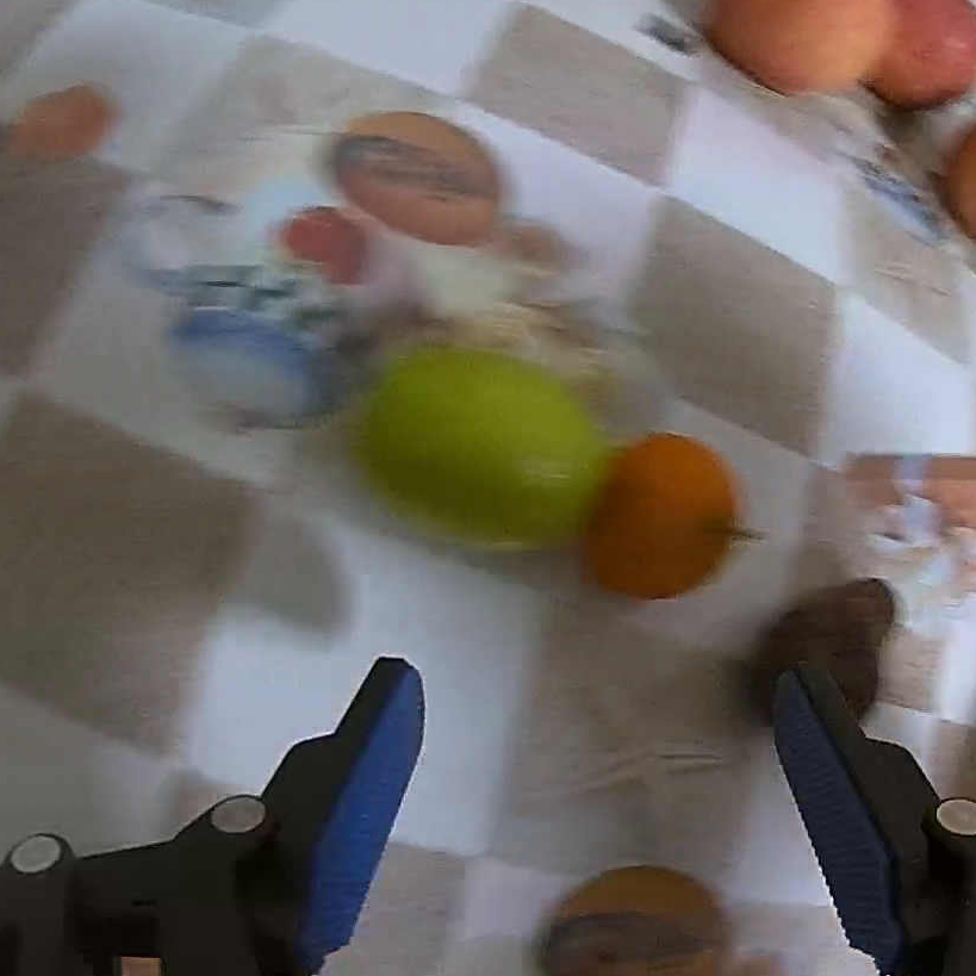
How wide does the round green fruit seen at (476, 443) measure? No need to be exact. Approx. 5 centimeters
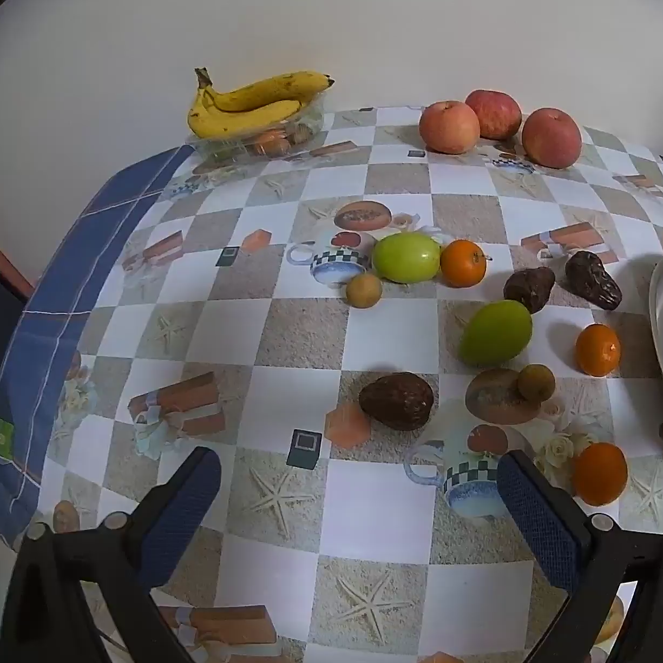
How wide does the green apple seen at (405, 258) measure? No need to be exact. Approx. 5 centimeters
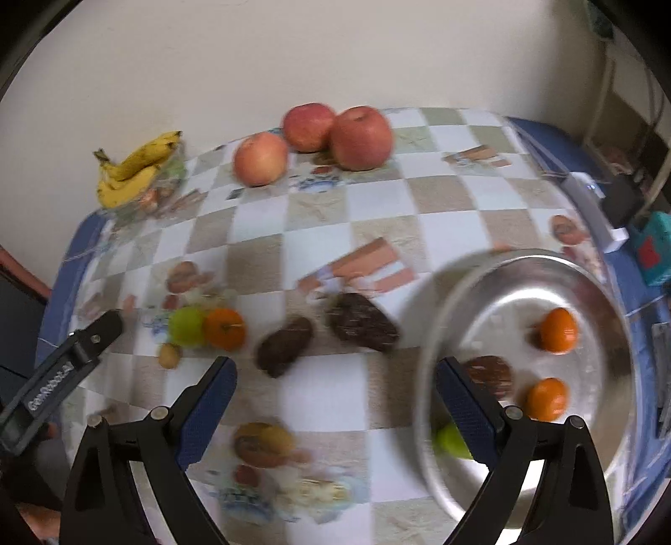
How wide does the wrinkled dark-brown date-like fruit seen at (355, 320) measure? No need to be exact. Approx. 3 centimeters
